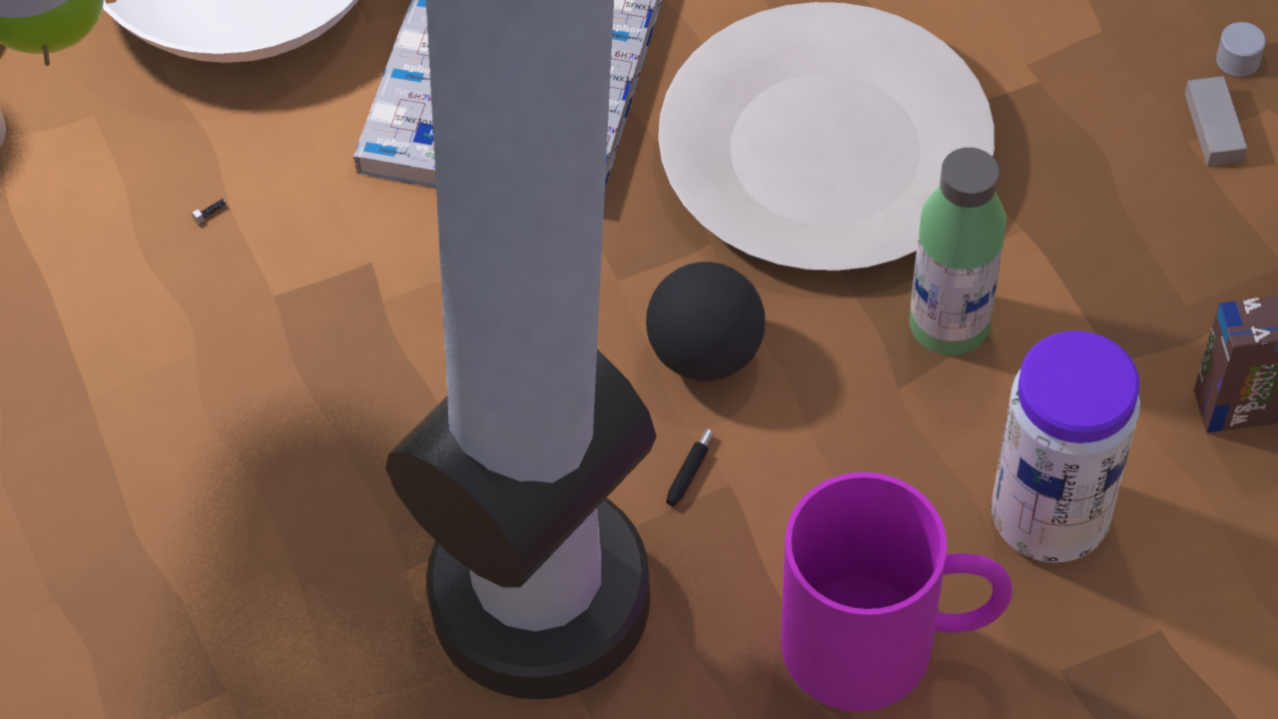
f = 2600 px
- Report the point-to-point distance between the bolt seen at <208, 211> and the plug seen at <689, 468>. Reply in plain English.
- Close to 0.34 m.
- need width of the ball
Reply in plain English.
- About 0.06 m.
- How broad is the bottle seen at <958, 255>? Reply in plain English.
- 0.05 m wide.
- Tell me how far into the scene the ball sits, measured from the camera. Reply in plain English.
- Approximately 1.42 m.
